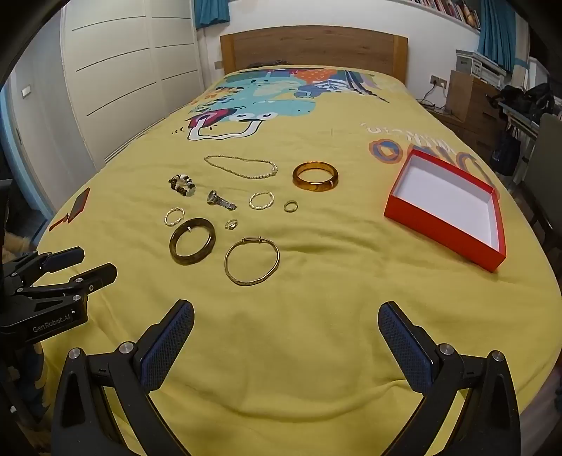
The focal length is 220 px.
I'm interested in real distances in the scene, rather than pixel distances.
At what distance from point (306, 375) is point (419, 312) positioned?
5.22 inches

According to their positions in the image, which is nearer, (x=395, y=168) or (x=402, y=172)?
(x=402, y=172)

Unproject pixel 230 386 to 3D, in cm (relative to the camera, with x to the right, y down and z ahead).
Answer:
(-5.0, 13.4, 15.9)

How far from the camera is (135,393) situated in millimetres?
41

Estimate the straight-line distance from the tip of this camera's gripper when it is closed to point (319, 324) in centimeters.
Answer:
8.7

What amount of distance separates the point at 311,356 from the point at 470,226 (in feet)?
1.07

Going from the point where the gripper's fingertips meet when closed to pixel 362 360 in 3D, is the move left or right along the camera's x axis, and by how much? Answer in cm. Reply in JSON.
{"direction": "right", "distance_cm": 6.8}

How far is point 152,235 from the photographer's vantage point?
30.5cm

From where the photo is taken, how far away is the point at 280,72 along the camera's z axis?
3.816ft

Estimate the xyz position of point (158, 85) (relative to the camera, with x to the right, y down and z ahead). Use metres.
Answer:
(-0.921, -1.112, 1.061)

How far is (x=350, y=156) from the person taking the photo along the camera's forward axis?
0.39m

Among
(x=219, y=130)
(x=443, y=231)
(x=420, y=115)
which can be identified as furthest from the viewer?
(x=420, y=115)

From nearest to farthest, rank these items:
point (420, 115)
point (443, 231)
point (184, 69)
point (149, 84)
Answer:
point (443, 231)
point (420, 115)
point (149, 84)
point (184, 69)

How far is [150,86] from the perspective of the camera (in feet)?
3.25

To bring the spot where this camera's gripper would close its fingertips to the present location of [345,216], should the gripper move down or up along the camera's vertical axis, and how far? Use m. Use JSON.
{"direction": "up", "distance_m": 0.068}

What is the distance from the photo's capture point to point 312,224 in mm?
285

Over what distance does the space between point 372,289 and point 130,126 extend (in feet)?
4.97

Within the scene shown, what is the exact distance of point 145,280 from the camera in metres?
0.25

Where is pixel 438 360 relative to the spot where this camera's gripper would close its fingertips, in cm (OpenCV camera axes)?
(5.5, 0.8, -7.4)

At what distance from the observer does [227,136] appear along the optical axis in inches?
19.97

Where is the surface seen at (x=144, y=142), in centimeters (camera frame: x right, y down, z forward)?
(-54.5, -37.5, 64.1)

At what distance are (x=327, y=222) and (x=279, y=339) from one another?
6.46 inches

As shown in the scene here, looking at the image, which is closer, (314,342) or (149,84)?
(314,342)

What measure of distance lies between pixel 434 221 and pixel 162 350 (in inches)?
11.96

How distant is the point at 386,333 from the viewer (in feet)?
0.31

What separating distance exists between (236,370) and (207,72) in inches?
91.83

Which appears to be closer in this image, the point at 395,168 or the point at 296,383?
the point at 296,383
